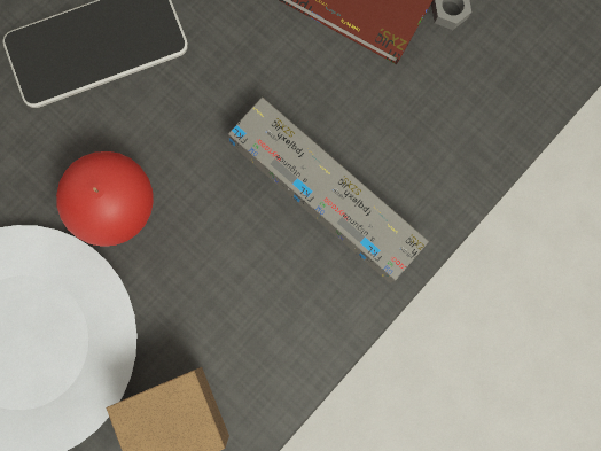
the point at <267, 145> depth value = 0.750 m
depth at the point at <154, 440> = 0.662 m
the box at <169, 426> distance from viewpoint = 0.664 m
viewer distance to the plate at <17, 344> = 0.751 m
